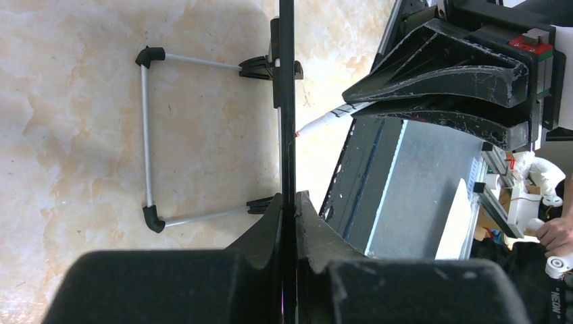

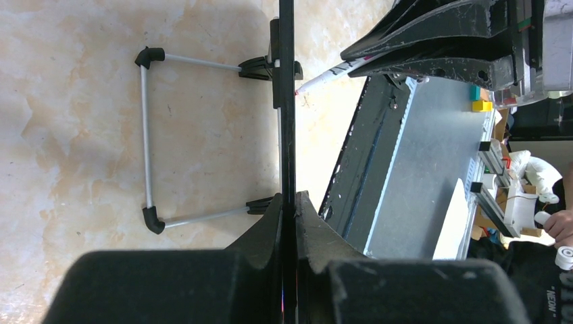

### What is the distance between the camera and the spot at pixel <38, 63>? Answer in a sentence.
That's 20.2 centimetres.

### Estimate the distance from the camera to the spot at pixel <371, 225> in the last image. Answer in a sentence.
It's about 47.3 centimetres away.

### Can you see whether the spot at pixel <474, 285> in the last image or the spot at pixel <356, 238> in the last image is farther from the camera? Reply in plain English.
The spot at pixel <356, 238> in the last image, I'd say.

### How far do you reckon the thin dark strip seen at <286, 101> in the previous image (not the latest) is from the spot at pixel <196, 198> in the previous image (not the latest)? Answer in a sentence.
I'd say 20.0 centimetres.

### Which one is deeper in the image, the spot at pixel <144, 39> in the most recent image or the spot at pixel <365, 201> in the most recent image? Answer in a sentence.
The more distant is the spot at pixel <365, 201> in the most recent image.

